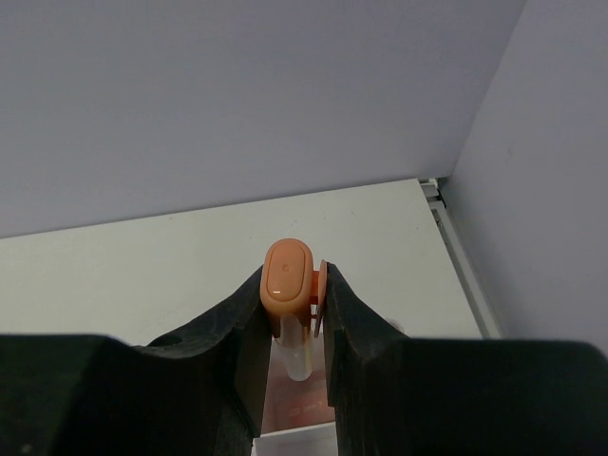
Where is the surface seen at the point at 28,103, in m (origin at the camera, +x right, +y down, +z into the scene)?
(-0.223, -0.096, 0.289)

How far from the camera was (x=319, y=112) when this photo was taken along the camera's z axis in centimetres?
34.6

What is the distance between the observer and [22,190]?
363 mm

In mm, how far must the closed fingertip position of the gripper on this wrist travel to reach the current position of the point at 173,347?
83

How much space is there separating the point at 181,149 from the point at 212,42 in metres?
0.114

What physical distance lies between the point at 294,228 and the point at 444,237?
0.168 meters

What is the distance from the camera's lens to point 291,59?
297mm

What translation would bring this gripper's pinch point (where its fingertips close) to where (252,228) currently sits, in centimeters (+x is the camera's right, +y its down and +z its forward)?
(-6.1, -1.6, 26.8)

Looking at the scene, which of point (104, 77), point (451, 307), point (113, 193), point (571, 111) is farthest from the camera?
point (113, 193)

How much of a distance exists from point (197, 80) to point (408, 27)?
0.172 m

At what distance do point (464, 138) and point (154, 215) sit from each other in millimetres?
359

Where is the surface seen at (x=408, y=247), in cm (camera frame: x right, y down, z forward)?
(10.2, 2.4, 40.0)

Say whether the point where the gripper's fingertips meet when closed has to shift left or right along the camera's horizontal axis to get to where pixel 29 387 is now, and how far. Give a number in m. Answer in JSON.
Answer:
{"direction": "left", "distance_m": 0.018}

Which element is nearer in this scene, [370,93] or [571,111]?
[571,111]

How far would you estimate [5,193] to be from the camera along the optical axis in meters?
0.363

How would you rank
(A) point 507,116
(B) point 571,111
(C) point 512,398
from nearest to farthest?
(C) point 512,398, (B) point 571,111, (A) point 507,116

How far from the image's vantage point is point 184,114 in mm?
323

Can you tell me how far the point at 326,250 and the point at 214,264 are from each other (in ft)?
0.392

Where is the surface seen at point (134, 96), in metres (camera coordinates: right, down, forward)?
(-0.144, -0.104, 0.300)

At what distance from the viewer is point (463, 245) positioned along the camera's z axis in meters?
0.426

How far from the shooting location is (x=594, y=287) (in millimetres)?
268

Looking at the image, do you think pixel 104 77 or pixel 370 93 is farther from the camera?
pixel 370 93

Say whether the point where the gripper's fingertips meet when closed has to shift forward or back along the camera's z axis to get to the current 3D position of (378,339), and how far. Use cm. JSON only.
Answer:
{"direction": "back", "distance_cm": 7.3}

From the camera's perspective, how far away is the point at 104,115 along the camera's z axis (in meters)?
0.310

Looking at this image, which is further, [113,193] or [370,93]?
[113,193]

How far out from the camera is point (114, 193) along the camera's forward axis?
388mm

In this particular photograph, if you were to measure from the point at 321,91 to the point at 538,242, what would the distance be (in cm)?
22.9
